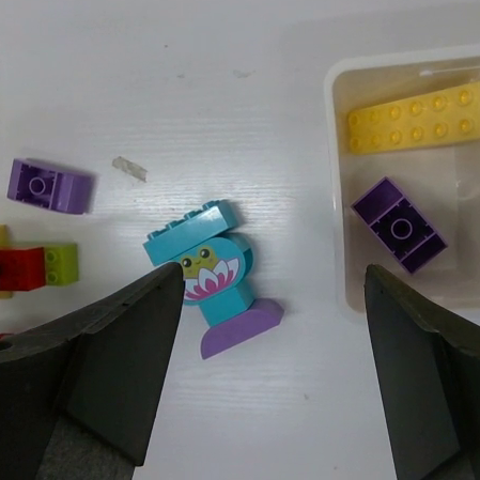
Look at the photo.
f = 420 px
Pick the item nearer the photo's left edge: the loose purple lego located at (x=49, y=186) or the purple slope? The loose purple lego.
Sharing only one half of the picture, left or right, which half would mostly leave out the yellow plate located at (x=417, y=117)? Left.
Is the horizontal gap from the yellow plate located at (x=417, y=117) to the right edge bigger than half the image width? No.
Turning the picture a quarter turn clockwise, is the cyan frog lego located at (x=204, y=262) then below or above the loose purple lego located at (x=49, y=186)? Below.
